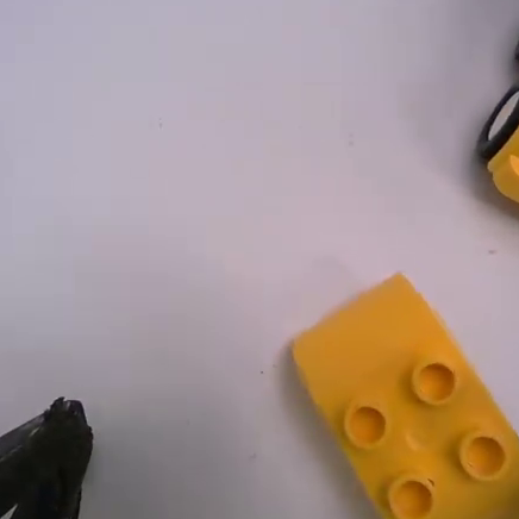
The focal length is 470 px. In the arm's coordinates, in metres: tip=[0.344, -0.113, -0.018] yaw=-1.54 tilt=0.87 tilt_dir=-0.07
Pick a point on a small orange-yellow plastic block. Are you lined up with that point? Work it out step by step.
Small orange-yellow plastic block: pixel (396, 377)
Spot straight below the gripper: (303, 431)
Gap right in the picture ≈ 0.017 m
Gap up in the picture ≈ 0.009 m
Picture right, in the arm's axes = (cos(yaw), sin(yaw)) = (cos(-1.54), sin(-1.54)) = (0.031, -1.000)
Picture up, in the arm's axes = (-sin(yaw), cos(yaw)) = (1.000, 0.031)
Move = gap right * picture right + gap up * picture up = 0.017 * (0.031, -1.000) + 0.009 * (1.000, 0.031) = (0.010, -0.017) m
Goal = tip + move = (0.344, -0.113) + (0.010, -0.017) = (0.354, -0.130) m
Distance to move = sqrt(0.010^2 + (-0.017)^2) = 0.01972 m
Lined up (within 0.02 m)? 0.01972 < 0.02, so yes
